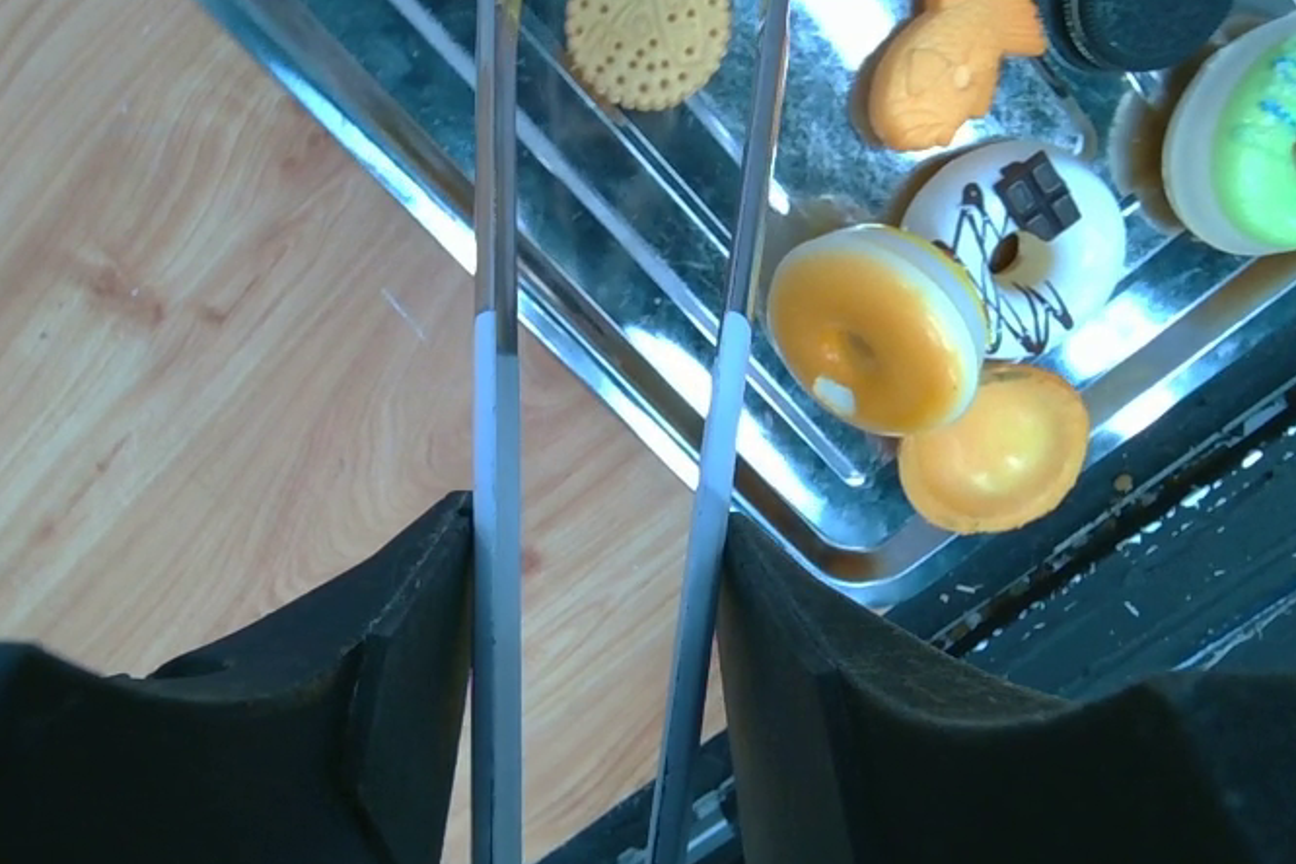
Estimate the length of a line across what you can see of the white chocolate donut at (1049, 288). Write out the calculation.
Physical size ≈ 6.1 cm
Edge pixels: (969, 152), (1080, 319)
Apparent size = sqrt((1080 - 969)^2 + (319 - 152)^2) = 201 px
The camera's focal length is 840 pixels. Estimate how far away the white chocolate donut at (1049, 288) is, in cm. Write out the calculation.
Distance = focal length * physical size / apparent size = 840 * 6.1 / 201 = 25.5 cm
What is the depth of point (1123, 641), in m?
0.337
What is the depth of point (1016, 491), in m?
0.285
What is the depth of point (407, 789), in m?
0.091
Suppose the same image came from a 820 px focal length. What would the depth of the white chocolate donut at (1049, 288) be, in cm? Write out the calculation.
Distance = focal length * physical size / apparent size = 820 * 6.1 / 201 = 24.9 cm
